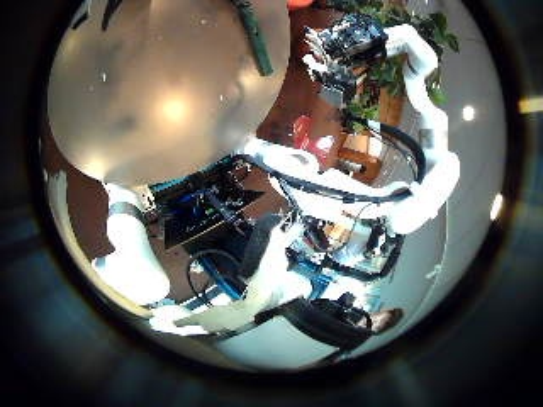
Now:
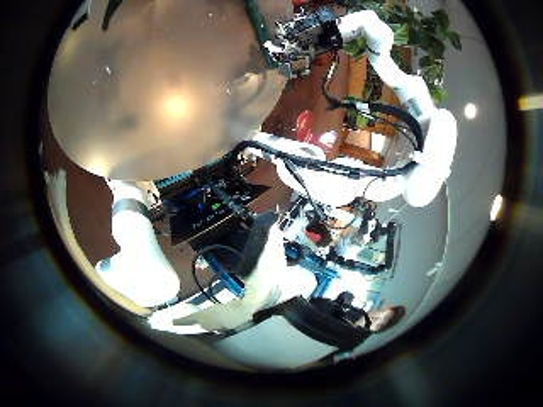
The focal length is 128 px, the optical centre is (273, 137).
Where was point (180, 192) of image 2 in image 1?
[174, 196]
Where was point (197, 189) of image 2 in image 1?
[191, 194]
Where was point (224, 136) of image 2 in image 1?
[220, 142]
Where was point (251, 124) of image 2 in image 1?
[246, 131]
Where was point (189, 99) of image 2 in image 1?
[185, 102]
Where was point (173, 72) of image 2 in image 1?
[169, 77]
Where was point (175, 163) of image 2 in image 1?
[172, 167]
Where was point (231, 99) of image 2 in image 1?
[226, 105]
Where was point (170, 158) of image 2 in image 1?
[165, 162]
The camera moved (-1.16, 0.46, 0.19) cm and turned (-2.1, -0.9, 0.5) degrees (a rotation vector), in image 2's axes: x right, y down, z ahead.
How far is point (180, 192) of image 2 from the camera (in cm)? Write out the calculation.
Same point in image 1: (174, 196)
Lens distortion: too large to triangulate
Depth by eye: about 34.1 cm
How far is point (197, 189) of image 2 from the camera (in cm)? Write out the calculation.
Same point in image 1: (191, 194)
Lens distortion: too large to triangulate
Depth by eye: about 36.0 cm
